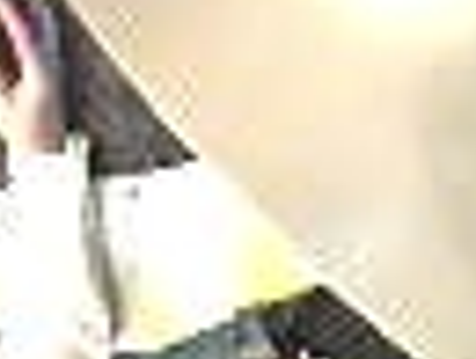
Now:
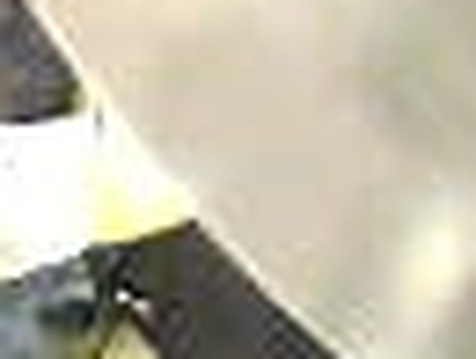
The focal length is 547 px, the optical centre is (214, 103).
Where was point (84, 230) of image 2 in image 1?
[244, 288]
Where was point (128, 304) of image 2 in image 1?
out of view
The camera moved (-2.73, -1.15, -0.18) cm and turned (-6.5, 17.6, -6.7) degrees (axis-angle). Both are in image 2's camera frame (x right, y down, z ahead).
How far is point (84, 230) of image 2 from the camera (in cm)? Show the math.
Match in image 1: (244, 288)
Lens distortion: too large to triangulate
Depth ~ 62.6 cm
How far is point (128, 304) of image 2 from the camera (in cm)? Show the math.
Match in image 1: out of view, so can't triangulate
Depth ~ 136.8 cm
